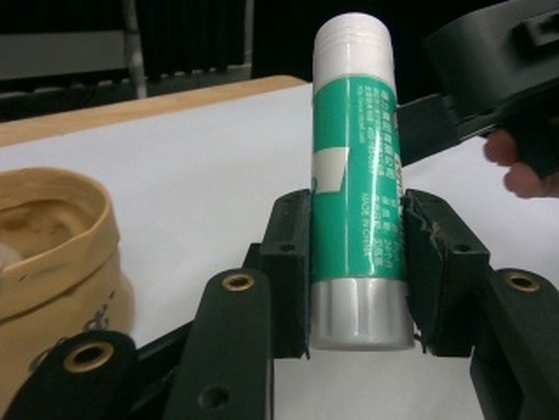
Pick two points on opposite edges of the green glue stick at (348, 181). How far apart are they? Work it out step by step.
True size ≈ 2.0 cm
Endpoints: (313, 181), (400, 181)
Size in pixels = 400 − 313 = 87 px
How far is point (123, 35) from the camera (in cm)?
154.7
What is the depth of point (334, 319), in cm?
7.7
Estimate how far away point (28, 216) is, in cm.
18.0
